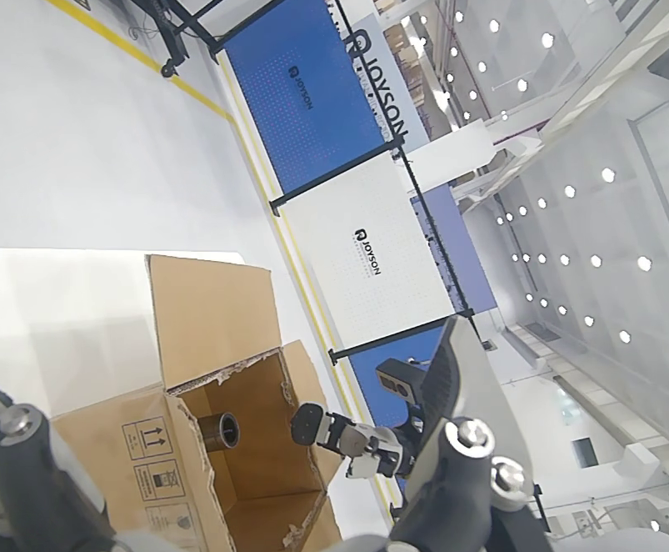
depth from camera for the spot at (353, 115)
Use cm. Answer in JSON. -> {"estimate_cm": 325.3}
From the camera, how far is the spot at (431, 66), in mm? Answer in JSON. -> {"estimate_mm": 6484}
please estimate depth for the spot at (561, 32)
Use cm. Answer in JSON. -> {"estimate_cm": 495.9}
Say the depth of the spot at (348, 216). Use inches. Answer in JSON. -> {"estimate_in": 129.6}
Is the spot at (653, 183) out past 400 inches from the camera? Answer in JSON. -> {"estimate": false}
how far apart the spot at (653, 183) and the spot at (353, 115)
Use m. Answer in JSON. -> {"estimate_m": 3.859}
